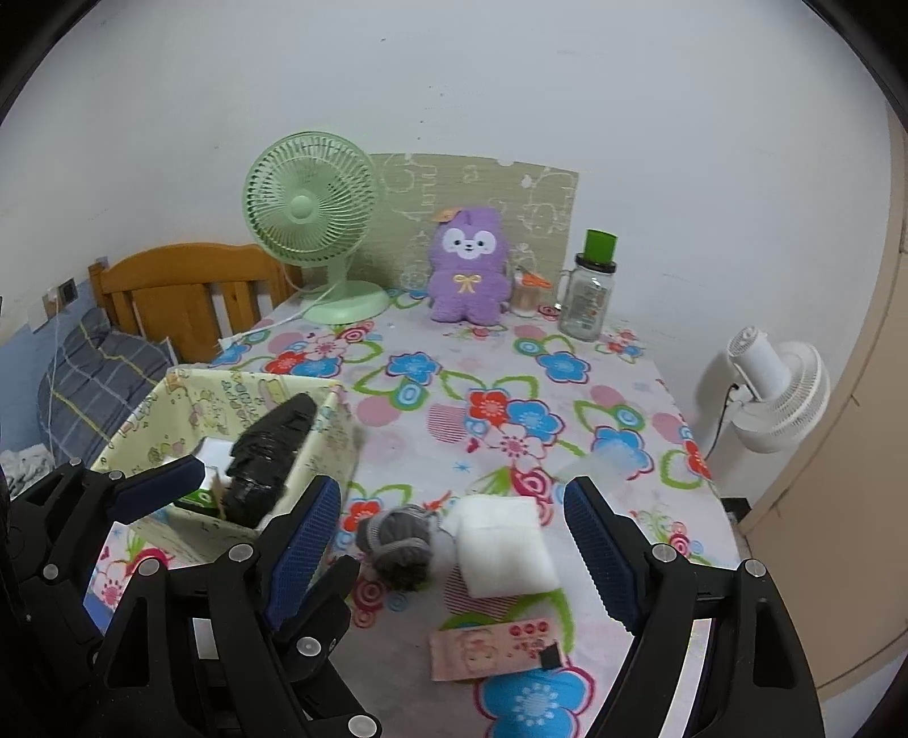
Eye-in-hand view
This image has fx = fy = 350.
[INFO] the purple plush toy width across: 12 cm
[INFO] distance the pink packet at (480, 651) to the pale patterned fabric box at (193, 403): 35 cm
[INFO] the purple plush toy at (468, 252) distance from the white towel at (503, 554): 47 cm
